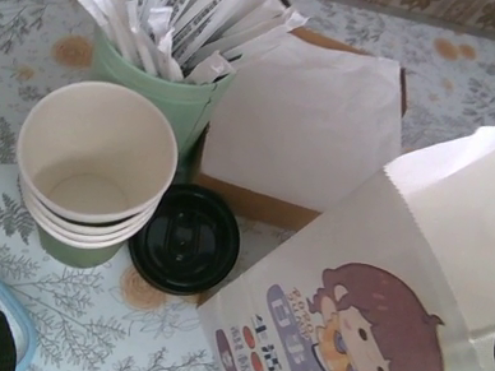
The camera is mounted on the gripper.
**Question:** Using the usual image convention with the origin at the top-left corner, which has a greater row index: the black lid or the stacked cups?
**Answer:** The black lid

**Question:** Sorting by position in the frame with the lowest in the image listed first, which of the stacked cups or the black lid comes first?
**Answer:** The black lid

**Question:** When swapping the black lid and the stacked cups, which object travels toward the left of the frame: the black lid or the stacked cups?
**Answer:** The black lid

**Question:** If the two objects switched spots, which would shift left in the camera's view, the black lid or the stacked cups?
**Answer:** The black lid

